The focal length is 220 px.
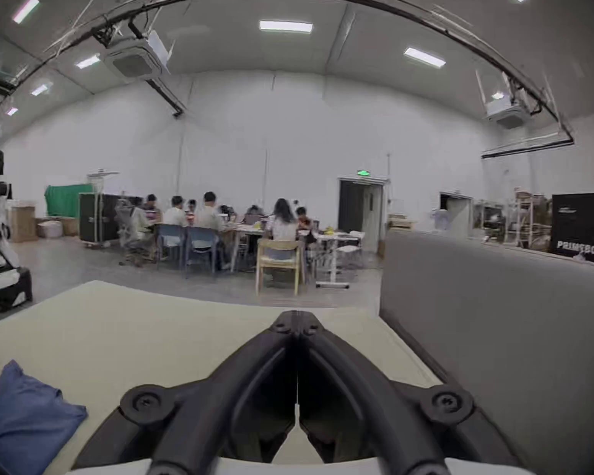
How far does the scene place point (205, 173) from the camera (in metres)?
5.654

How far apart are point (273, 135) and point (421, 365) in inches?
242.26

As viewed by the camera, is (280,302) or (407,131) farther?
(407,131)

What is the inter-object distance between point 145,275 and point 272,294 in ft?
6.618

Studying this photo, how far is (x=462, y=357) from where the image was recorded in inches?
20.06

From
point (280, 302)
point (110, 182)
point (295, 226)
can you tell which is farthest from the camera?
point (110, 182)

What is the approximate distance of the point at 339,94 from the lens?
567.7 cm

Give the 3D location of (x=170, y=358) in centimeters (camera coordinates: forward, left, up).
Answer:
(65.8, 47.7, -46.4)

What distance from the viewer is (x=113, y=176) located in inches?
210.89

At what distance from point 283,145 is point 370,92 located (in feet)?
11.413

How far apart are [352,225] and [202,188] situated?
4694 mm

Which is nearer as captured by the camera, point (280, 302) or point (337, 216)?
point (280, 302)

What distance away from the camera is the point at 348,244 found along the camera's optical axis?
4.858 meters

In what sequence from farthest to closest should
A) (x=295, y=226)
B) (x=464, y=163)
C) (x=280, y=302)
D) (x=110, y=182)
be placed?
1. (x=464, y=163)
2. (x=110, y=182)
3. (x=295, y=226)
4. (x=280, y=302)

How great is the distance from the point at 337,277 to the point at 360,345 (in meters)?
2.990

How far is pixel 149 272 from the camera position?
3.004 metres

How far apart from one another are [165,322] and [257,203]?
516.4 cm

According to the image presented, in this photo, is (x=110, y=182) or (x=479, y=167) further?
(x=479, y=167)

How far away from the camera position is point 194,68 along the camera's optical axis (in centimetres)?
496.8

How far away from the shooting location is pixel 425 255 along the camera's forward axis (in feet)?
2.652

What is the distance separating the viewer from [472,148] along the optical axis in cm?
627.4

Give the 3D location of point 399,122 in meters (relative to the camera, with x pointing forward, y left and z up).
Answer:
(5.926, -3.334, 3.672)

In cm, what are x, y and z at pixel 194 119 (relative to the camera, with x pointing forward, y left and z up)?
(542.0, 306.7, 347.0)
